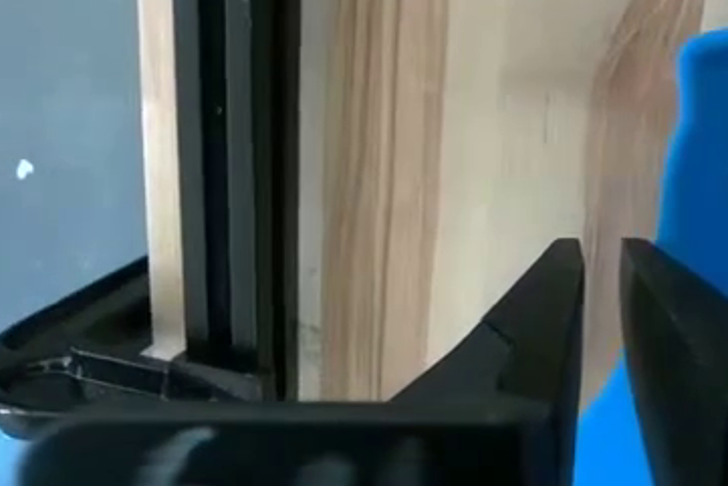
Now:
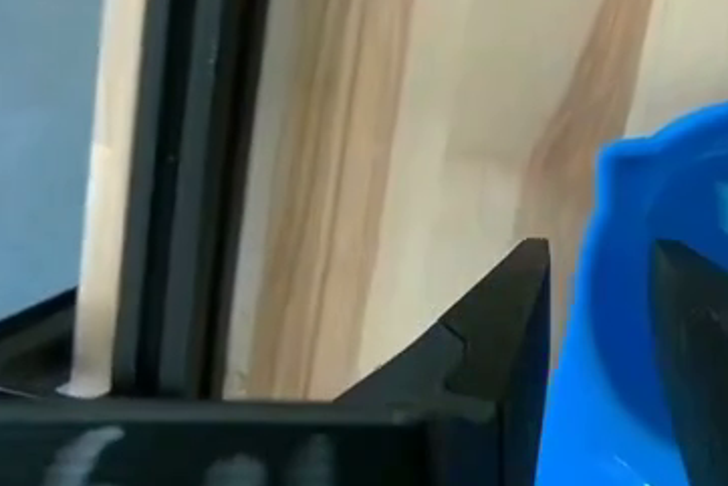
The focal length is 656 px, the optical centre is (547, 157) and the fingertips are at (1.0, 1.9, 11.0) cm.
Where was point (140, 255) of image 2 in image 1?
[199, 217]
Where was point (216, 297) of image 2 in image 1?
[280, 254]
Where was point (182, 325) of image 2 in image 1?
[248, 283]
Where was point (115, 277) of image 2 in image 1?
[178, 240]
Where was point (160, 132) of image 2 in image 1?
[203, 81]
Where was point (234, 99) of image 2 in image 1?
[275, 44]
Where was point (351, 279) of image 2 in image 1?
[416, 226]
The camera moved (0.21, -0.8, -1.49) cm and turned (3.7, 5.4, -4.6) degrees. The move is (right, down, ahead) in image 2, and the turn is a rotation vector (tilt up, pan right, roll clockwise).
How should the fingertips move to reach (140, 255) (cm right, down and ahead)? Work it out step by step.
Same point in image 1: (199, 217)
Lens distortion: small
With the camera's turn undone = (199, 217) rotated by (-3.7, -5.4, 4.6) degrees = (107, 232)
Disparity in x = 107 - 140 = -33 px
Pixels from centre = 107 - 547 = -440 px
Depth = (focal length * move right - pixels from centre * move ahead) / disparity = (656 * 0.21 - (-440) * (-1.49)) / (-33) = (137.76 - 655.6) / (-33) = -517.84 / (-33) = 15.7 cm
Right of the camera ≈ -9.9 cm
Down from the camera ≈ 2.4 cm
Offset = (right, down, depth) - fingertips = (-9.9, 2.4, 15.7) - (1.0, 1.9, 11.0) = (-10.9, 0.5, 4.7) cm
Would the fingertips close on that exact spot? no
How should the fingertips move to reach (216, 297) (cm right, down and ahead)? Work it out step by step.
Same point in image 1: (280, 254)
Lens distortion: small
With the camera's turn undone = (280, 254) rotated by (-3.7, -5.4, 4.6) degrees = (192, 278)
Disparity in x = 192 - 216 = -24 px
Pixels from centre = 192 - 547 = -355 px
Depth = (focal length * move right - pixels from centre * move ahead) / disparity = (656 * 0.21 - (-355) * (-1.49)) / (-24) = (137.76 - 528.95) / (-24) = -391.19 / (-24) = 16.3 cm
Right of the camera = (x - centre x) * depth / focal length = (216 - 547) * 16.3 / 656 = -8.2 cm
Down from the camera = (y - centre y) * depth / focal length = (297 - 157) * 16.3 / 656 = 3.5 cm
Offset = (right, down, depth) - fingertips = (-8.2, 3.5, 16.3) - (1.0, 1.9, 11.0) = (-9.2, 1.6, 5.3) cm
Would the fingertips close on that exact spot? no
